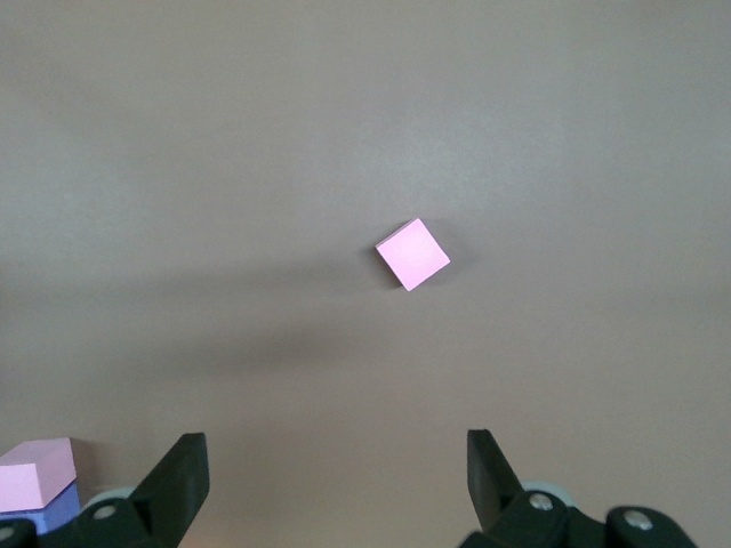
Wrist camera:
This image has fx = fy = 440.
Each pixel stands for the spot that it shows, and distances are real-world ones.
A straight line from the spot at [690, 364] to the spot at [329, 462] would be 50.2 cm long.
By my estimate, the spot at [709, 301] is 57.2 cm from the camera.
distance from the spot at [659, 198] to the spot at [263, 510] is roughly 66.9 cm
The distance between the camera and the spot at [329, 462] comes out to 60.0 cm.
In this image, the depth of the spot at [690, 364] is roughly 58.5 cm.
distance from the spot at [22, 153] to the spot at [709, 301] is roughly 89.4 cm
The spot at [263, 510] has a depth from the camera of 60.9 cm.
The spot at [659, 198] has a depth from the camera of 55.4 cm.
